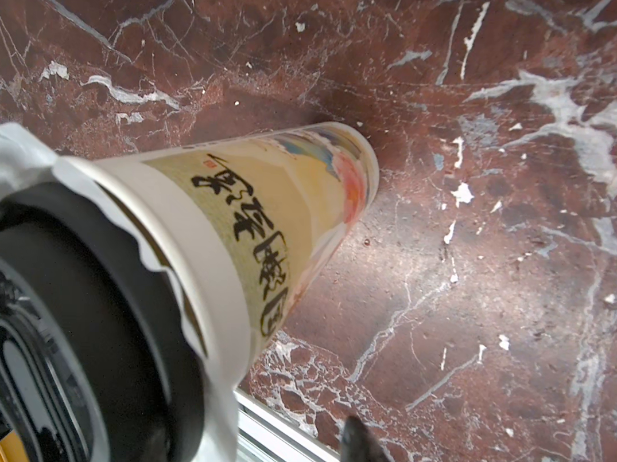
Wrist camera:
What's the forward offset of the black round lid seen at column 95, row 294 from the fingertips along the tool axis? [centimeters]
0.8 centimeters
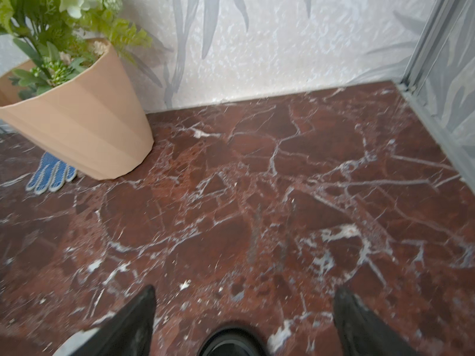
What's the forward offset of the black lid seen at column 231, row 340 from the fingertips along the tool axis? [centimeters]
6.0 centimeters
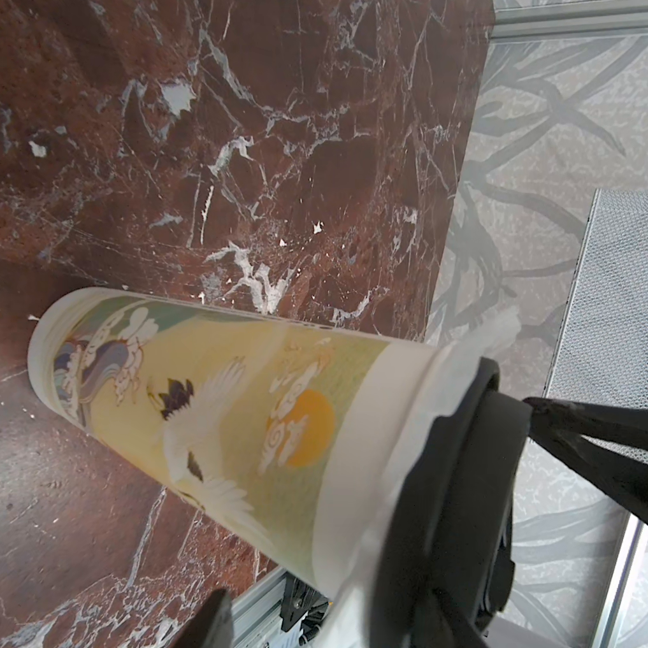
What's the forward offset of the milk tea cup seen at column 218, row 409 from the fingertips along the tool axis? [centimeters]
4.4 centimeters
